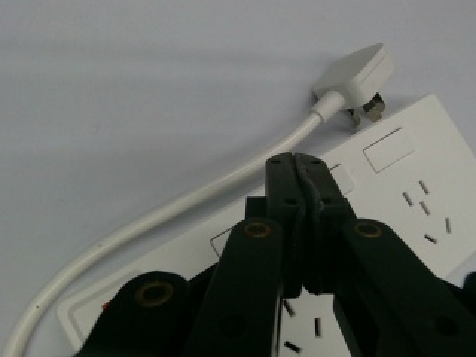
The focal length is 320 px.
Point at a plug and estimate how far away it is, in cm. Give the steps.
Location: (357, 75)
Edges: (343, 107), (384, 49)
Apparent span = sqrt((384 - 343)^2 + (107 - 49)^2) = 71 px
True span ≈ 3.6 cm
Depth = focal length * true span / apparent span = 320 * 3.6 / 71 = 16.2 cm
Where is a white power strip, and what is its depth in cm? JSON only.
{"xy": [409, 174], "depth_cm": 16.8}
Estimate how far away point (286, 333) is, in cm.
13.6
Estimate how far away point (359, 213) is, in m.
0.156
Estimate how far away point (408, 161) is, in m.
0.169
